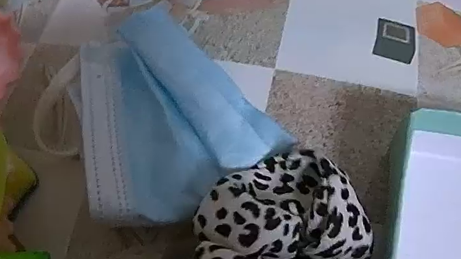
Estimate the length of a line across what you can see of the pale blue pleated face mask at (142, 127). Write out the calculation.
Physical size ≈ 6.5 cm
Edges: (84, 167), (225, 71)
Size in the image = √((225 - 84)² + (167 - 71)²) = 171 px
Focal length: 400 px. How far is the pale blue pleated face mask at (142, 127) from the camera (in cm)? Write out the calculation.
Distance = focal length × physical size / size in the image = 400 × 6.5 / 171 = 15.2 cm
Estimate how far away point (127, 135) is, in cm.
14.5
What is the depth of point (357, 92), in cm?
16.8
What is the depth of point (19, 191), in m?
0.153
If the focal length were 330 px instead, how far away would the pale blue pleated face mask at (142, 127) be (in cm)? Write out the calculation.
Distance = focal length × physical size / size in the image = 330 × 6.5 / 171 = 12.5 cm
